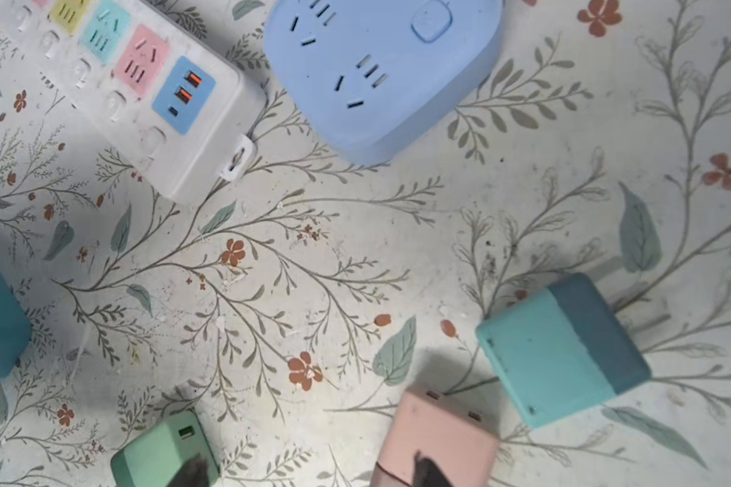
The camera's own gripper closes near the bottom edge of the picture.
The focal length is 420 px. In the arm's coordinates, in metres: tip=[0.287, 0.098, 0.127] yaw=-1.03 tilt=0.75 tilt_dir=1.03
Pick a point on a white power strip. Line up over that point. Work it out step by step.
White power strip: pixel (157, 90)
Going straight down, the gripper lands at: (393, 405)
Gap right in the image: about -0.130 m
Gap up in the image: about 0.158 m
Image right, in the arm's axes = (cos(yaw), sin(yaw)) = (cos(-1.03), sin(-1.03)) = (0.515, -0.857)
Image up, in the arm's axes = (-sin(yaw), cos(yaw)) = (0.857, 0.515)
Move = gap right * image right + gap up * image up = -0.130 * (0.515, -0.857) + 0.158 * (0.857, 0.515) = (0.068, 0.193) m
Target = tip + move = (0.287, 0.098) + (0.068, 0.193) = (0.355, 0.291) m
Length of the move = sqrt(0.068^2 + 0.193^2) = 0.205 m
Lined up already (within 0.02 m)? 0.205 >= 0.02, so no
